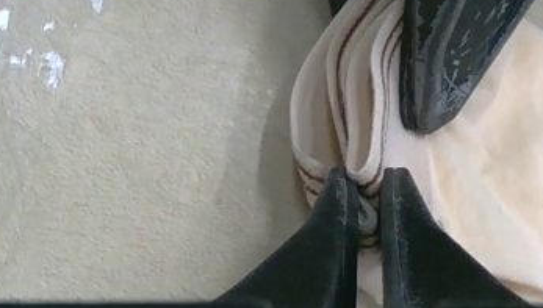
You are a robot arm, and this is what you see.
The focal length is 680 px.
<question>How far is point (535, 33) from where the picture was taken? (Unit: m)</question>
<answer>around 0.189 m</answer>
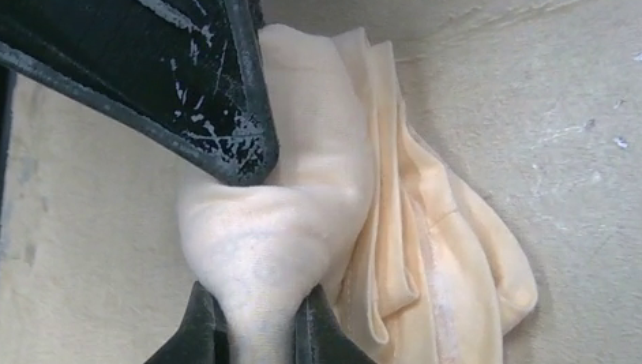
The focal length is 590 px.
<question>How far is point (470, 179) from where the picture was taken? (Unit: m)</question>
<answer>around 0.161 m</answer>
